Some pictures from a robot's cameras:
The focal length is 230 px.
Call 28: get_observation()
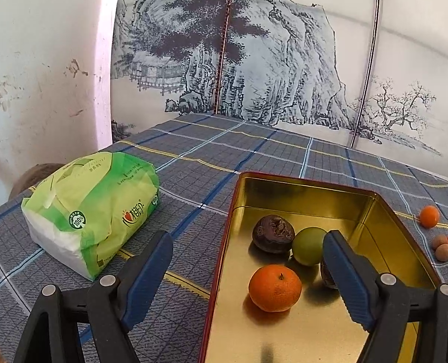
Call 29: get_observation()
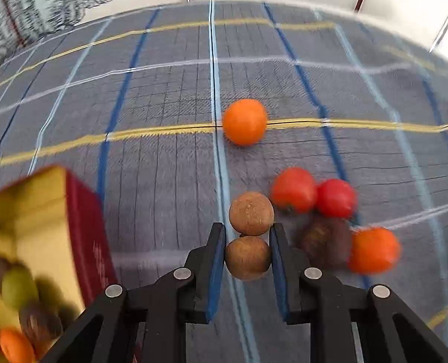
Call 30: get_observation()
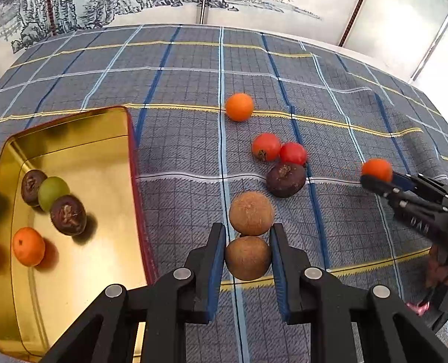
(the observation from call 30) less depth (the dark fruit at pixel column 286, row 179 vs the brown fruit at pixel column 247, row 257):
the brown fruit
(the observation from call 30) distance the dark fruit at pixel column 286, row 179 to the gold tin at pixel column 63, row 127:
25.3 centimetres
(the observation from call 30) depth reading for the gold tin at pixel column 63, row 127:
20.8 centimetres
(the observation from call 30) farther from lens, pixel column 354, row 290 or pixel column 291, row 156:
pixel column 291, row 156
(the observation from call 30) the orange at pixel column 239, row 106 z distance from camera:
27.1 centimetres
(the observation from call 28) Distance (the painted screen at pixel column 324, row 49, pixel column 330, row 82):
11.2 centimetres
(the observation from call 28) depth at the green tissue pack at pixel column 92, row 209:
16.9 centimetres
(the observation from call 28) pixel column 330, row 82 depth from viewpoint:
63.0 centimetres
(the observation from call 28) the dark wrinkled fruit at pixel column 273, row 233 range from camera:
20.3 centimetres
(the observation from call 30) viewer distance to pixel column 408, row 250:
21.4 centimetres
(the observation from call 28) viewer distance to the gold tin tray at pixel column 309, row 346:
12.5 centimetres
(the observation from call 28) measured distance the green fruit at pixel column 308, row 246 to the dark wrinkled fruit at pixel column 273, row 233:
3.5 centimetres
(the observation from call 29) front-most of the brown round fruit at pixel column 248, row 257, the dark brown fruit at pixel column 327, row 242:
the brown round fruit
